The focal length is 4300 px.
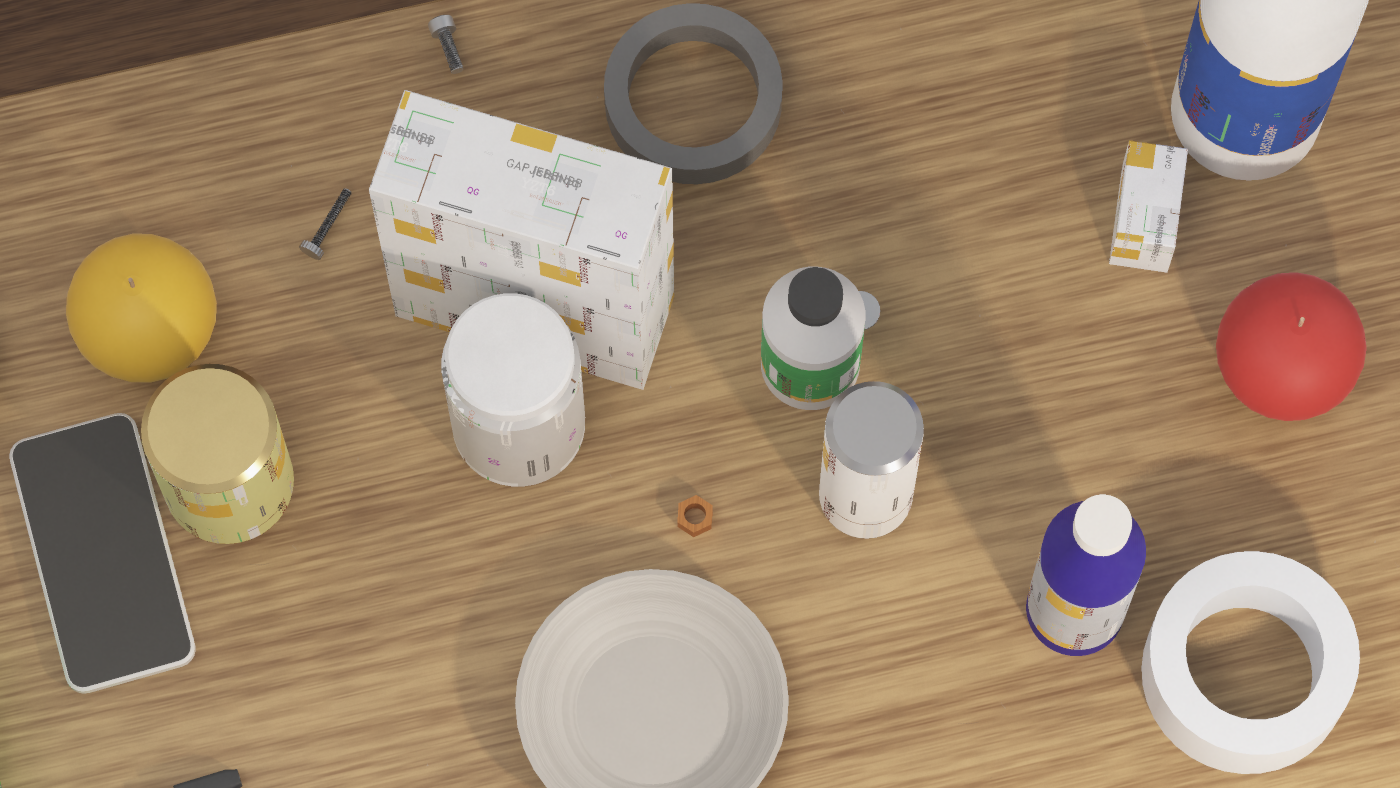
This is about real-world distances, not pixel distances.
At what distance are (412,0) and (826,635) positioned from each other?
1249 mm

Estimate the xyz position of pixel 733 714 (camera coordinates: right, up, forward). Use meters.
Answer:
(0.019, -0.179, 2.396)

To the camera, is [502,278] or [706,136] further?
[706,136]

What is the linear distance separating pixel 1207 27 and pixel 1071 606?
32.6cm

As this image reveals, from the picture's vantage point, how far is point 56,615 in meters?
2.410

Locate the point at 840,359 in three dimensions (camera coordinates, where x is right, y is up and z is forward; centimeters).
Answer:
(7.8, 1.9, 238.0)

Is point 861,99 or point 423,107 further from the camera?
point 861,99

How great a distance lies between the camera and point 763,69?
2493 mm

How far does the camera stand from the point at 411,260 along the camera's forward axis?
7.757 feet

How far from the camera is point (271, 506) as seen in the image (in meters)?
2.401

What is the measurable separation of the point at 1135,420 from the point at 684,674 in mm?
298

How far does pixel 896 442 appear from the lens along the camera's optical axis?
231.0cm

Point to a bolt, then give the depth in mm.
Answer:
(325,227), 2479 mm

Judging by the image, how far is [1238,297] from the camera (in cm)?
241.9

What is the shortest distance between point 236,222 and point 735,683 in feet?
1.309

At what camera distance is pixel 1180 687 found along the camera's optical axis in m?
2.357

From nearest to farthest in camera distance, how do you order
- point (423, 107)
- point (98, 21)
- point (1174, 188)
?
point (423, 107) < point (1174, 188) < point (98, 21)

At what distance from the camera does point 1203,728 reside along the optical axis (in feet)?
7.710
